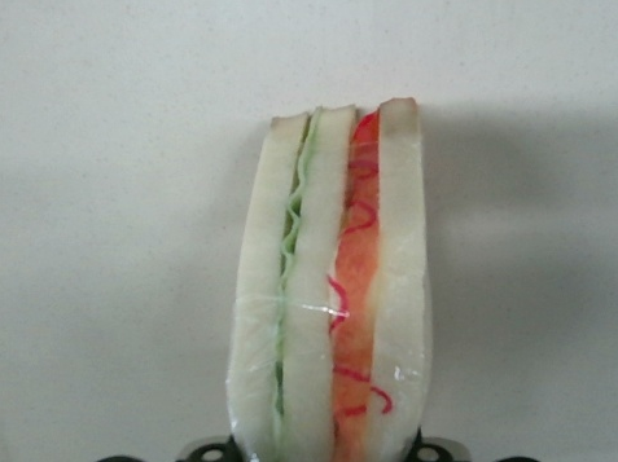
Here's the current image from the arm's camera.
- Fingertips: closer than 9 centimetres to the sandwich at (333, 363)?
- yep
